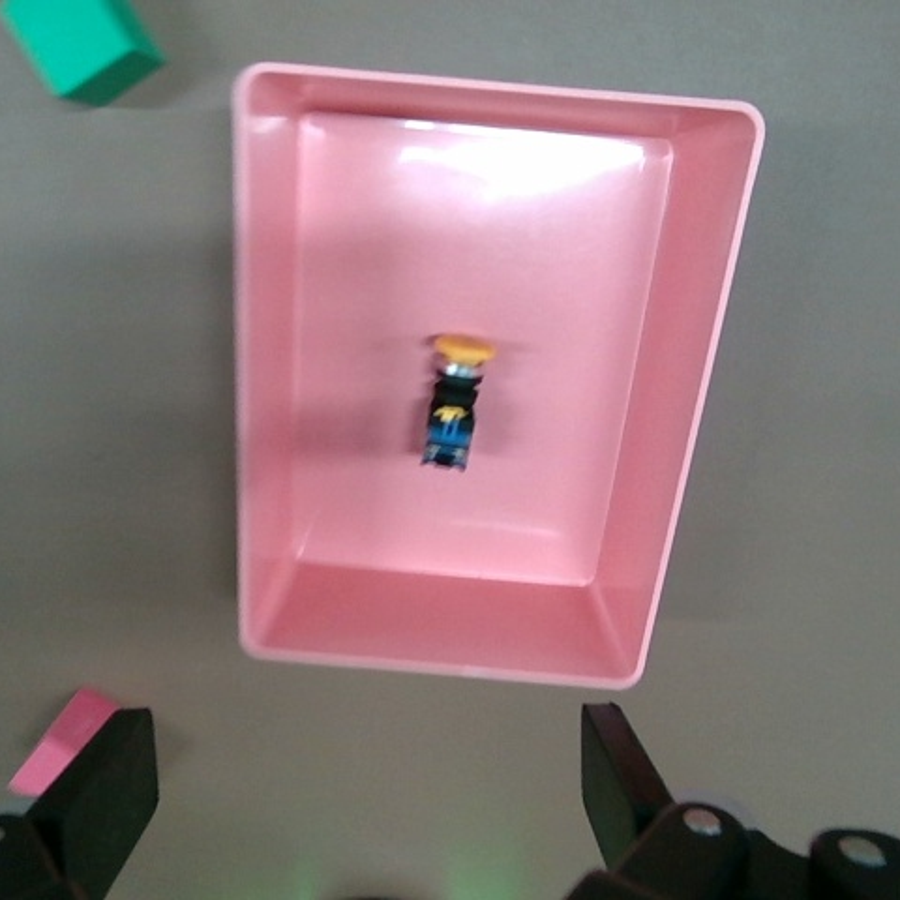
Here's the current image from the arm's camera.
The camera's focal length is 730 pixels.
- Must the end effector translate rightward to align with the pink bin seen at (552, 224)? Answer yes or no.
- yes
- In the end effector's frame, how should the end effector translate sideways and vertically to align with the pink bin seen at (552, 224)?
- Shift 95 millimetres right and 165 millimetres up.
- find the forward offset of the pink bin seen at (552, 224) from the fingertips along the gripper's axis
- Estimated 291 millimetres.
